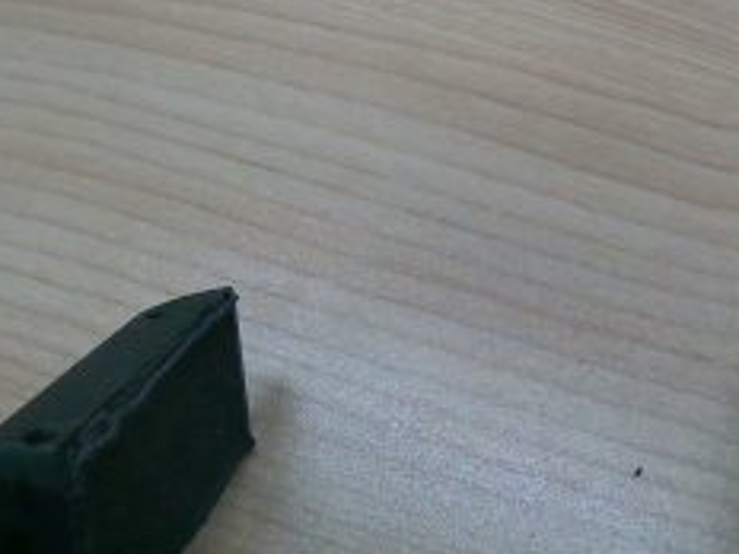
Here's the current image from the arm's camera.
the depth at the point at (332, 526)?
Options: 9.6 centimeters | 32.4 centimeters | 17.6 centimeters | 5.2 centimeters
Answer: 9.6 centimeters
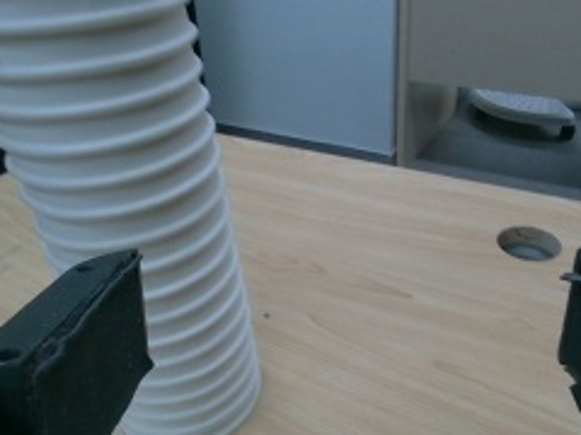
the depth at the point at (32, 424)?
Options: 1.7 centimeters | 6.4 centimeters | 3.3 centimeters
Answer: 6.4 centimeters
